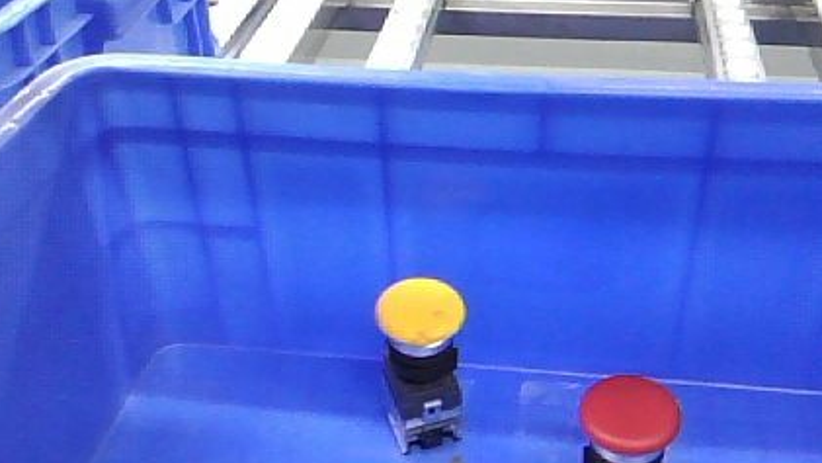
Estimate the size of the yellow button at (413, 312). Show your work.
Physical span ≈ 3.8 cm
Opposite edges: (377, 312), (465, 312)
Apparent span = 465 − 377 = 88 px
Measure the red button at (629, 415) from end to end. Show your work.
Physical span ≈ 3.7 cm
Opposite edges: (580, 415), (680, 415)
Apparent span = 680 − 580 = 100 px
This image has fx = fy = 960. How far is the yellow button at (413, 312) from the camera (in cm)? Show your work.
Distance from the camera = focal length × physical span ÷ apparent span = 960 × 3.8 ÷ 88 = 41.5 cm
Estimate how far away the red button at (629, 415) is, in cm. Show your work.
Distance from the camera = focal length × physical span ÷ apparent span = 960 × 3.7 ÷ 100 = 35.5 cm
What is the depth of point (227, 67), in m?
0.413
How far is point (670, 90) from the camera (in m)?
0.390
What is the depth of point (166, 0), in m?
0.651
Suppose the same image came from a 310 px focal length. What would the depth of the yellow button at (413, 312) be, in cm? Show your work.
Distance from the camera = focal length × physical span ÷ apparent span = 310 × 3.8 ÷ 88 = 13.4 cm
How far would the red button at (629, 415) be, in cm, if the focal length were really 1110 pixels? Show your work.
Distance from the camera = focal length × physical span ÷ apparent span = 1110 × 3.7 ÷ 100 = 41.1 cm
